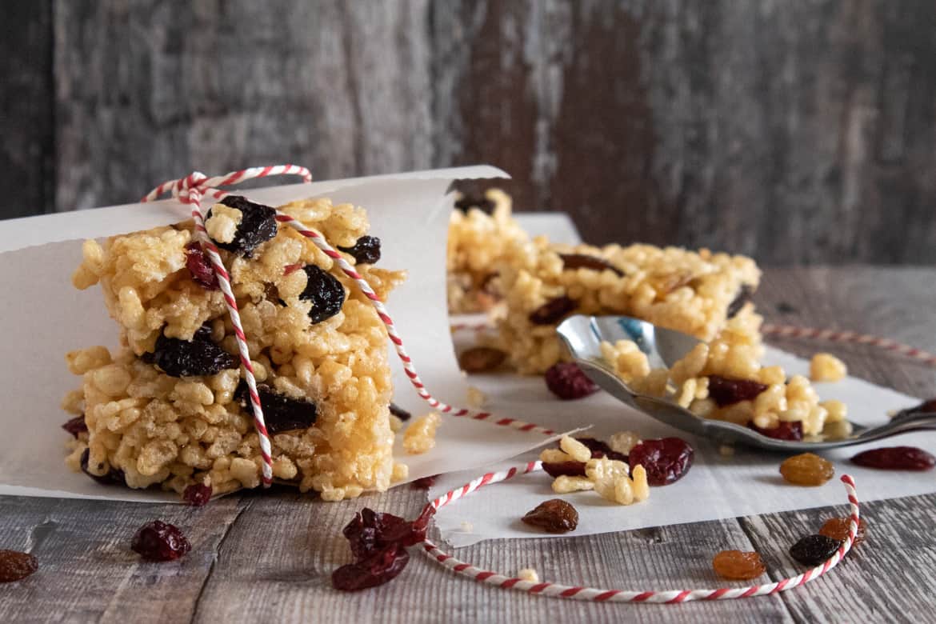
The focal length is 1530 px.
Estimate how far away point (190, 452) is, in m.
0.323
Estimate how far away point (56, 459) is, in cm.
34.6
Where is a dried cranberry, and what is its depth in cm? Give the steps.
Location: (372, 569)
Opposite edges: (331, 586), (408, 554)
Size in the image = sqrt((408 - 331)**2 + (586 - 554)**2) = 83 px
True size ~ 1.6 cm
Depth = focal length * true size / size in the image = 1530 * 1.6 / 83 = 29.5 cm
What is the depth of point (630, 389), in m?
0.367
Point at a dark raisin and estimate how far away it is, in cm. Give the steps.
Location: (191, 357)
Opposite edges: (144, 358), (240, 359)
Size in the image = sqrt((240 - 144)**2 + (359 - 358)**2) = 96 px
True size ~ 2.0 cm
Depth = focal length * true size / size in the image = 1530 * 2.0 / 96 = 31.9 cm
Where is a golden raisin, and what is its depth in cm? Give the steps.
Location: (807, 470)
Opposite edges: (780, 469), (834, 470)
Size in the image = sqrt((834 - 780)**2 + (470 - 469)**2) = 54 px
True size ~ 1.2 cm
Depth = focal length * true size / size in the image = 1530 * 1.2 / 54 = 34.0 cm
